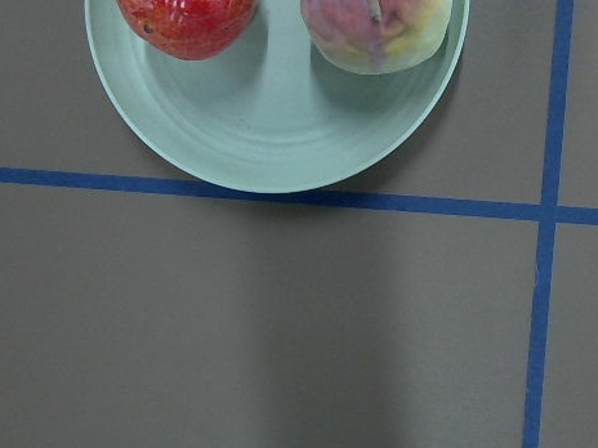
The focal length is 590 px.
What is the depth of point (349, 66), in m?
0.317
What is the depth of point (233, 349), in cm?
38.7
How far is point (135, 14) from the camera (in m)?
0.312
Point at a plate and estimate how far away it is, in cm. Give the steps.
Location: (257, 117)
Edge pixels: (88, 36), (463, 36)
Span in the image = 463 − 88 = 375 px
Physical span ≈ 22.5 cm
Depth = focal length × physical span ÷ span in the image = 590 × 22.5 ÷ 375 = 35.4 cm
